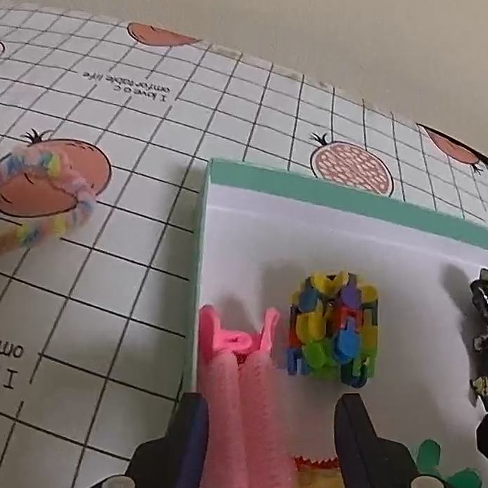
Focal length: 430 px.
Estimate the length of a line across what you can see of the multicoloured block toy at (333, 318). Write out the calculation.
Real size ≈ 4.7 cm
Opposite edges: (331, 379), (336, 272)
Apparent size = √((336 − 331)² + (379 − 272)²) = 107 px
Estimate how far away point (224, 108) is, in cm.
28.9
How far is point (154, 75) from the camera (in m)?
0.288
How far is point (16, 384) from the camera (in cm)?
14.8
